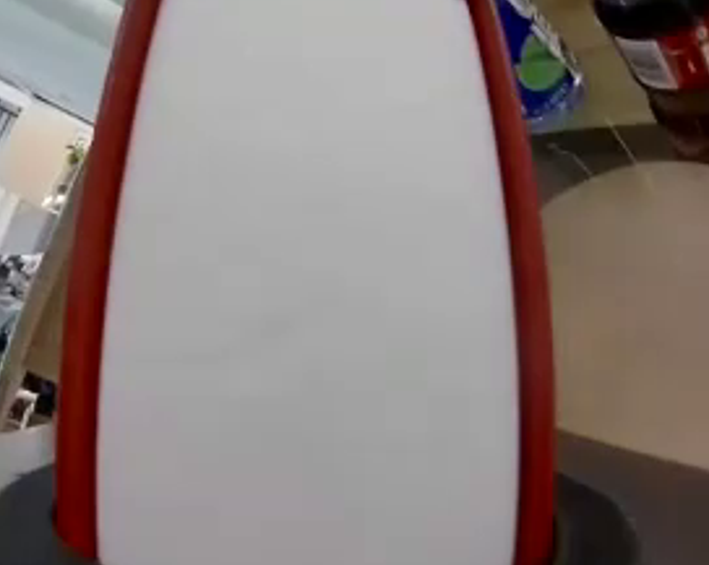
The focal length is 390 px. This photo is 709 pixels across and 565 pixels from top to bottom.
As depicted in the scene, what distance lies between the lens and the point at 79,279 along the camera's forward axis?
0.192 ft

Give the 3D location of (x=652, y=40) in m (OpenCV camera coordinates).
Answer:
(0.125, -0.091, 0.125)

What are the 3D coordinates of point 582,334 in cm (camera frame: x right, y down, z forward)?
(27.3, 6.9, 46.0)

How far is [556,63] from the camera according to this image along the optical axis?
0.738 ft

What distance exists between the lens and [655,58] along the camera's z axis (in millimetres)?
133

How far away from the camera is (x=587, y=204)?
1.596 ft

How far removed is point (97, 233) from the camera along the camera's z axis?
0.060 meters

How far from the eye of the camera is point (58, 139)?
332.9 centimetres

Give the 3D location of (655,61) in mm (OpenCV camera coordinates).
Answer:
(132, -87, 134)

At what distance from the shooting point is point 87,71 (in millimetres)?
1345

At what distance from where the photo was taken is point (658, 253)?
401 millimetres

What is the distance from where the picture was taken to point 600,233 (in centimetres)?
46.6
